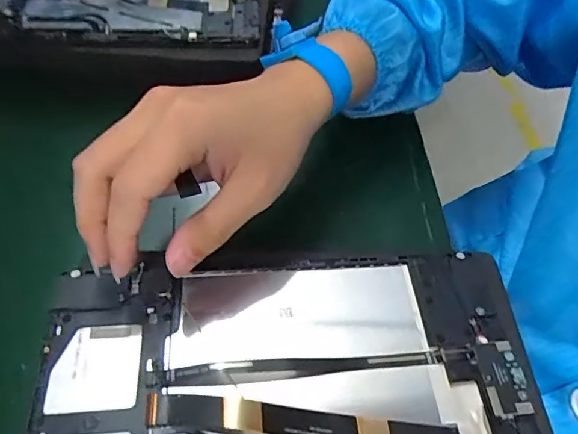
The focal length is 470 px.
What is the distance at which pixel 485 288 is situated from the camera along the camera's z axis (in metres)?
0.27

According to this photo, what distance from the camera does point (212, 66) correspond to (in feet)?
1.12

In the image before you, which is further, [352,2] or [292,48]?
[352,2]

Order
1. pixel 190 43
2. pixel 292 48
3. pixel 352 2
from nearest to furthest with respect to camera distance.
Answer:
1. pixel 292 48
2. pixel 352 2
3. pixel 190 43

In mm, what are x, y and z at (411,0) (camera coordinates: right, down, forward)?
(78, -138, 297)

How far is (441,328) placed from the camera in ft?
0.84

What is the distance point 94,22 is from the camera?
351 mm

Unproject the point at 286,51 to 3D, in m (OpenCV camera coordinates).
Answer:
(-0.001, -0.099, 0.282)

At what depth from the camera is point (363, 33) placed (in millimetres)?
299

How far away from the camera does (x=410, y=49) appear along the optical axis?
304 millimetres

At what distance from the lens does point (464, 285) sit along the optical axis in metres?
0.27

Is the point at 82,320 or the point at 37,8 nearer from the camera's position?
the point at 82,320

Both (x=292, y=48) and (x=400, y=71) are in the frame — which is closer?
(x=292, y=48)

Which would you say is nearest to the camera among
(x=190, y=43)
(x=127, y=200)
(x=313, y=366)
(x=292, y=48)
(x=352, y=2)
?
(x=127, y=200)

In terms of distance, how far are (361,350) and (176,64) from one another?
23.6cm

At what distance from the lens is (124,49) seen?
0.34 metres

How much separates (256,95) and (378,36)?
0.357ft

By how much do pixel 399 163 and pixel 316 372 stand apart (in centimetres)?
18.0

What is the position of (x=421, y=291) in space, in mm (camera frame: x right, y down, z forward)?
(75, 42, 268)

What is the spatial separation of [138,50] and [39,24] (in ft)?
0.26

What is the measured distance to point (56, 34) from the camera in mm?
338

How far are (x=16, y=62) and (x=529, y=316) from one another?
39.2 cm

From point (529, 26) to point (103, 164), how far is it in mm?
279
